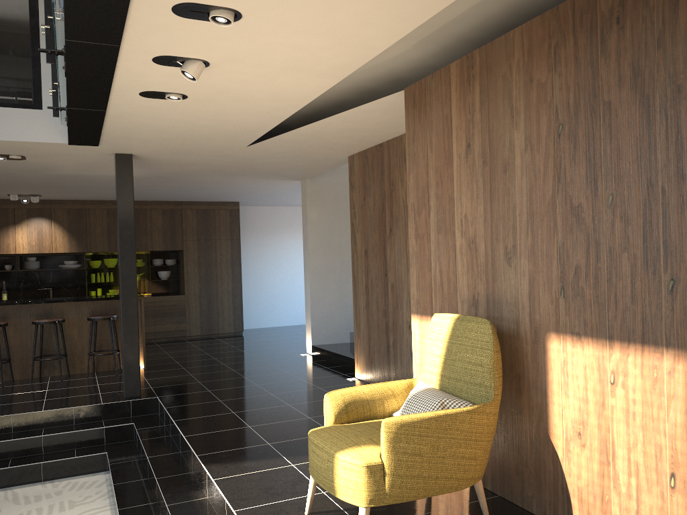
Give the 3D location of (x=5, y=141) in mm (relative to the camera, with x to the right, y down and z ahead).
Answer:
(-3252, -1199, 5728)

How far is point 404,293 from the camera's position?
20.0 ft

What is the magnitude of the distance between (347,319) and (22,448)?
4818 millimetres

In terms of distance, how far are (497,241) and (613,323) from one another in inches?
35.7

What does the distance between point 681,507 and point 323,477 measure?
1617mm

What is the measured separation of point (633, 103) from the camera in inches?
103

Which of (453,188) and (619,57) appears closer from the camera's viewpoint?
(619,57)

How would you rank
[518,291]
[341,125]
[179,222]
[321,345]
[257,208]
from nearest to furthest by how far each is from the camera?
[518,291]
[341,125]
[321,345]
[179,222]
[257,208]

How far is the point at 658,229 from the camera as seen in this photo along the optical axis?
2.53 meters

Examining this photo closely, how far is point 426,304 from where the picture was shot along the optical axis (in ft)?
13.8

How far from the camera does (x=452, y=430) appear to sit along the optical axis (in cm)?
296

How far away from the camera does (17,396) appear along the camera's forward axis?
22.3ft

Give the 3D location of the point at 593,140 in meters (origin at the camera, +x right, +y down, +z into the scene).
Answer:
(1.19, -0.60, 2.83)

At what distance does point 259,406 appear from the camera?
5958 mm

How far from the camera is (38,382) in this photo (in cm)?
762

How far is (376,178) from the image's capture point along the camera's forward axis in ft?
21.5

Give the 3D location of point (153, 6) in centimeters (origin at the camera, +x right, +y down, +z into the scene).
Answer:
(-91, -125, 287)

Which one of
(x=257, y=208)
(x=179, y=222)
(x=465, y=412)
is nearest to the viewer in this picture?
(x=465, y=412)

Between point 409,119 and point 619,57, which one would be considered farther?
point 409,119

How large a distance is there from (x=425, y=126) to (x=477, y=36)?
0.78m

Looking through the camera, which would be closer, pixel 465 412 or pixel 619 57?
pixel 619 57

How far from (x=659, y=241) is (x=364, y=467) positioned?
166cm

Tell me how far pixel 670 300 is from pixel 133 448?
514 cm
